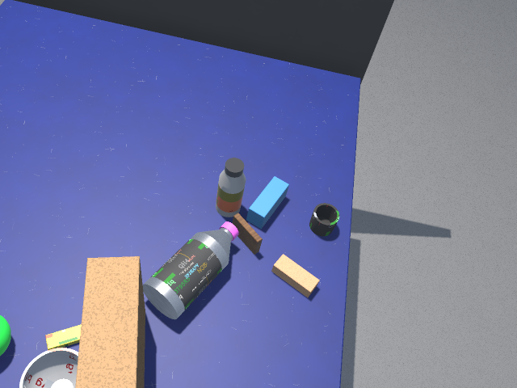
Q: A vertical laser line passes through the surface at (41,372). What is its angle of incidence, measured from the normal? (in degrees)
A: approximately 58°
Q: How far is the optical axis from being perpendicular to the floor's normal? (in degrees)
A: approximately 53°
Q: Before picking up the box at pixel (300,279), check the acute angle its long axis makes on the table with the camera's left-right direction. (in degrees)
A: approximately 37°
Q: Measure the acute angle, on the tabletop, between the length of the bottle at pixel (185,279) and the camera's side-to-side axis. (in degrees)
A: approximately 53°
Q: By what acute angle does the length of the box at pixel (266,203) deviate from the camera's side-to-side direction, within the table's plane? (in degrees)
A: approximately 59°
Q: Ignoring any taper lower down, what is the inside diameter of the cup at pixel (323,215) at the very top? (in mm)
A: approximately 37 mm
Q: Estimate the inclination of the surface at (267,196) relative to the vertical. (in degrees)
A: approximately 90°
